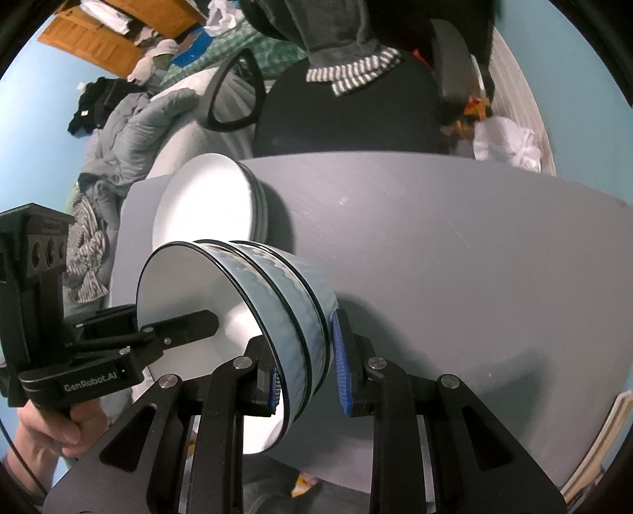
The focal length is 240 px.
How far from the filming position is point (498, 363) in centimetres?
15.4

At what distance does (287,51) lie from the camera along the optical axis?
0.984 meters

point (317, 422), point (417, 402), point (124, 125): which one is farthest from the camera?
point (124, 125)

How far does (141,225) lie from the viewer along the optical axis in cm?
40.0

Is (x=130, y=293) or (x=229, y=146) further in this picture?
(x=229, y=146)

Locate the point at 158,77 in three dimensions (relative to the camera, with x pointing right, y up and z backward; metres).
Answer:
(-1.128, 1.366, -1.213)

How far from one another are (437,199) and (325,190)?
4.43 inches

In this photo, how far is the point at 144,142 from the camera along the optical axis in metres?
0.761

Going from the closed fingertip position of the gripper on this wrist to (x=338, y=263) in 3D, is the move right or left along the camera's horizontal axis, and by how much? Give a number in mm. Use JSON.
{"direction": "right", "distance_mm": 29}

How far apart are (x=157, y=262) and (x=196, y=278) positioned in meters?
0.027

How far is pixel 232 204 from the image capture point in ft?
0.900

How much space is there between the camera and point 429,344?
0.612 feet

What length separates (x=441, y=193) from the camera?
0.194 meters

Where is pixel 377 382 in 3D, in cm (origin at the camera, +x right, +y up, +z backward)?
(2.3, -4.2, -7.0)

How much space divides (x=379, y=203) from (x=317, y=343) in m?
0.160

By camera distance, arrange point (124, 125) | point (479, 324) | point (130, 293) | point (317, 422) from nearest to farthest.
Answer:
point (479, 324) < point (317, 422) < point (130, 293) < point (124, 125)

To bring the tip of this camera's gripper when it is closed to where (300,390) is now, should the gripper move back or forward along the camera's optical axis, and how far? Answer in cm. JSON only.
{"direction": "back", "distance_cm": 4.2}

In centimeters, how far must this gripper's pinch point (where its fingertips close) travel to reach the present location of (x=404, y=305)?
11.1

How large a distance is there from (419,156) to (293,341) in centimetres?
20.8

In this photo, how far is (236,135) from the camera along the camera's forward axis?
98.9 centimetres

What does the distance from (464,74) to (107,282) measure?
1.516m

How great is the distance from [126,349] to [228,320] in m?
0.074

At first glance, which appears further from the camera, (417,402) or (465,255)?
(465,255)

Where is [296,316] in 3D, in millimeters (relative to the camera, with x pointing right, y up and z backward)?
(-4, -23, -92)

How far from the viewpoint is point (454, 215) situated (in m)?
0.188

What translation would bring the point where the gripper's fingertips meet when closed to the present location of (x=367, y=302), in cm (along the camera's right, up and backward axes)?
(5.4, -0.5, -8.6)
